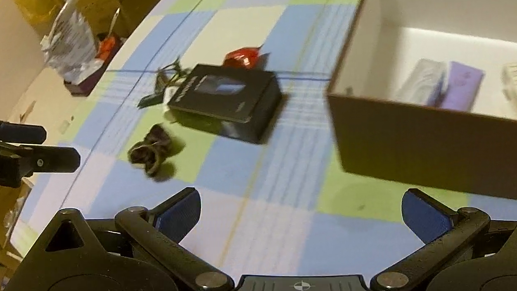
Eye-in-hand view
1. If I put my fingers on the left side of the dark hair scrunchie, from the camera's view, are they between the dark hair scrunchie and the purple tube?
No
2. Which side of the photo, top or bottom, should a crop start from so that the red packet at pixel column 243, row 57 disappears before the dark hair scrunchie?
Top
3. With pixel rows counted downward from the top edge, which has the larger row number, the dark hair scrunchie or the red packet at pixel column 243, row 57?
The dark hair scrunchie
